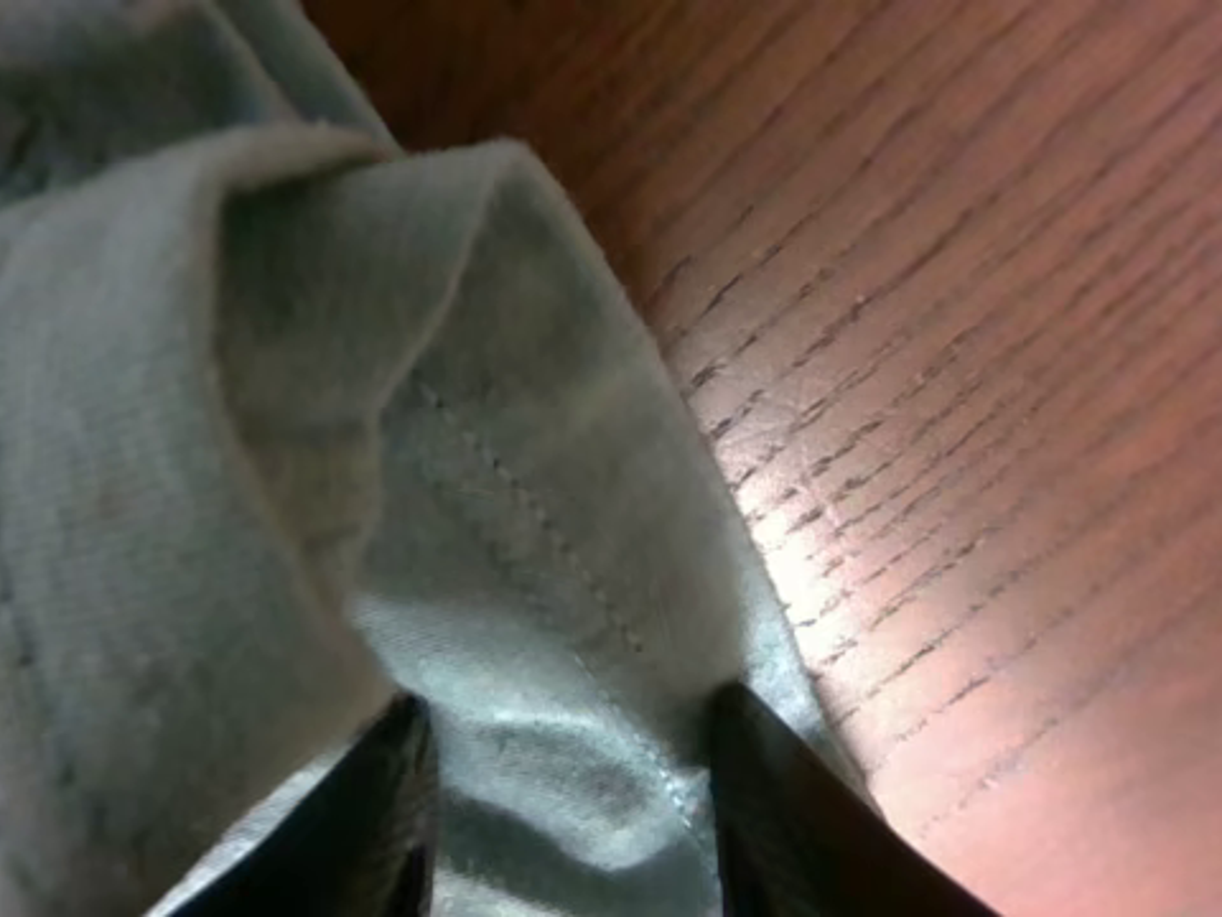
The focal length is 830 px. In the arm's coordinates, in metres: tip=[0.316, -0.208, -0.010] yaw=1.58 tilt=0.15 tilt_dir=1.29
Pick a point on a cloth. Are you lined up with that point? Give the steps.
Cloth: at (143, 347)
Spot straight below the gripper: (566, 758)
Offset right in the image ~ -0.032 m
Offset up in the image ~ 0.053 m
Image right, in the arm's axes = (cos(yaw), sin(yaw)) = (cos(1.58), sin(1.58)) = (-0.009, 1.000)
Image up, in the arm's axes = (-sin(yaw), cos(yaw)) = (-1.000, -0.009)
Move = offset right * image right + offset up * image up = -0.032 * (-0.009, 1.000) + 0.053 * (-1.000, -0.009) = (-0.053, -0.032) m
Target = tip + move = (0.316, -0.208) + (-0.053, -0.032) = (0.263, -0.240) m
Length of the move = sqrt((-0.053)**2 + (-0.032)**2) = 0.062 m
Lined up (within 0.02 m)? 0.062 >= 0.02, so no
